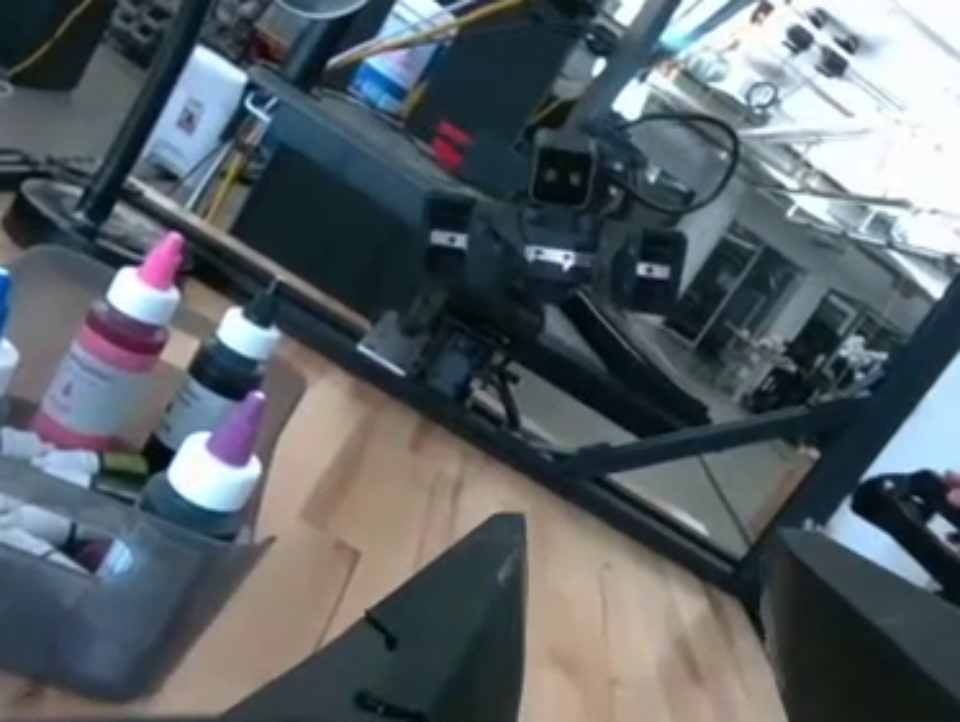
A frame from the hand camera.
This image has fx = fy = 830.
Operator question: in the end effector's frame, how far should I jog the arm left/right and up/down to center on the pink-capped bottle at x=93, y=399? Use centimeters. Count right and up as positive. (-16.2, -3.1)
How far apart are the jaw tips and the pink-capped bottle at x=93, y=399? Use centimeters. 22.2
